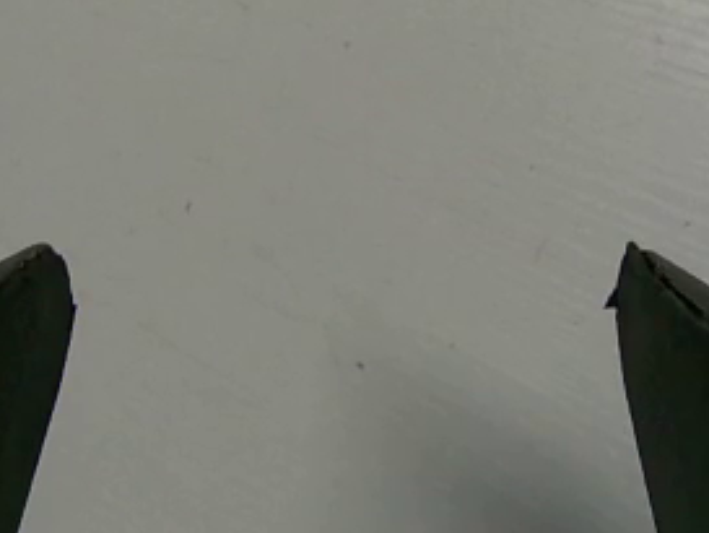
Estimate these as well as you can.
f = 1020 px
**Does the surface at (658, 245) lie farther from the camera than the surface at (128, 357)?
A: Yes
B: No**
B: No

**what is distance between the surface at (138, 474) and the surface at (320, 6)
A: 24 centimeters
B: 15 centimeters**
B: 15 centimeters

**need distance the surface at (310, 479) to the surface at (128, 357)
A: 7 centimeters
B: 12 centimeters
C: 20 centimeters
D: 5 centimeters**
A: 7 centimeters

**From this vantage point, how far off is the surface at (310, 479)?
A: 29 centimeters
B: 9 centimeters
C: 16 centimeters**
A: 29 centimeters

